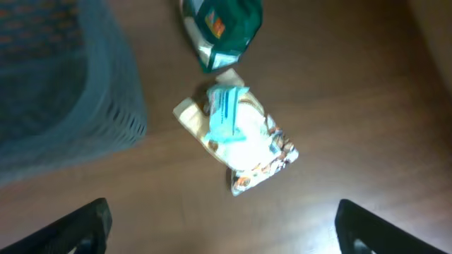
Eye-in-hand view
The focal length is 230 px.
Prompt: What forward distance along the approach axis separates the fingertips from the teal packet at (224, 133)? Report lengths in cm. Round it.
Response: 30 centimeters

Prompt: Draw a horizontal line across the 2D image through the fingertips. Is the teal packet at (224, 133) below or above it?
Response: above

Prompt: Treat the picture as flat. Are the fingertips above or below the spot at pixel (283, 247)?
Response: above

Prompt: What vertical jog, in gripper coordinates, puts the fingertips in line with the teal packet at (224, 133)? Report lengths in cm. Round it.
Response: 11 centimeters down

